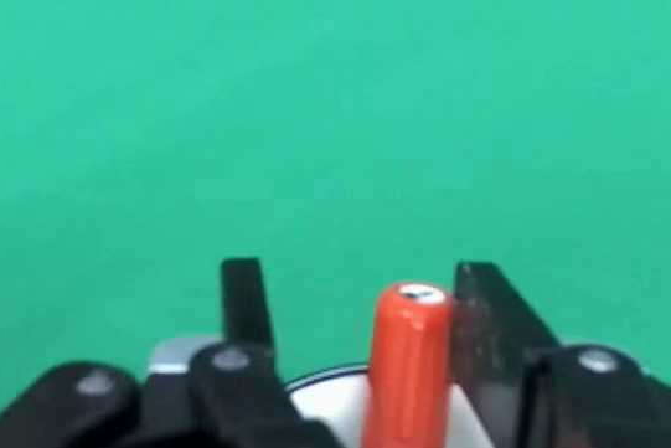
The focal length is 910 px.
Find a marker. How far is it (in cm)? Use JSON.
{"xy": [401, 433], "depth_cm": 16.4}
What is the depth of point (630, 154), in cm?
30.8
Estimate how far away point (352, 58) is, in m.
0.354
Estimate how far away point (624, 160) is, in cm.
30.7
